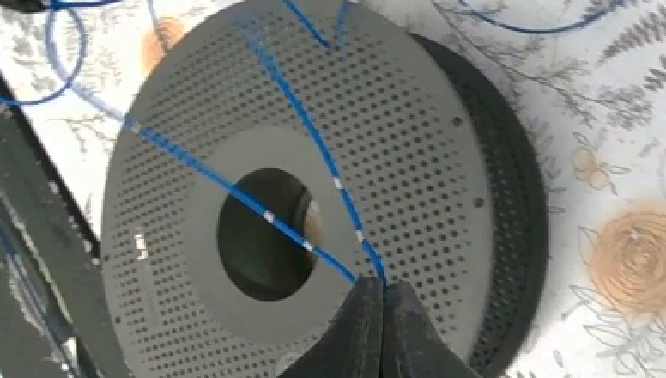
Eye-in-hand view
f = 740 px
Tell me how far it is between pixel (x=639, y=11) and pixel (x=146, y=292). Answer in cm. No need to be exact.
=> 25 centimeters
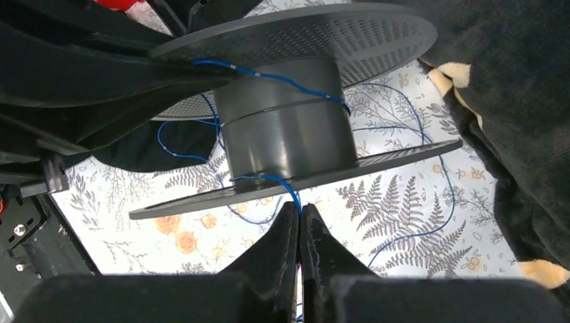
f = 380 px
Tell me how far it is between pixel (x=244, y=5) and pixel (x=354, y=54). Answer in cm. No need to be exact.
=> 31 centimeters
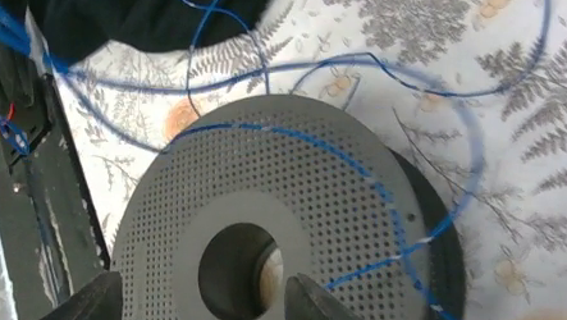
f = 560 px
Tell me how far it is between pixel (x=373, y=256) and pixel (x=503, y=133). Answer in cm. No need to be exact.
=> 11 centimeters
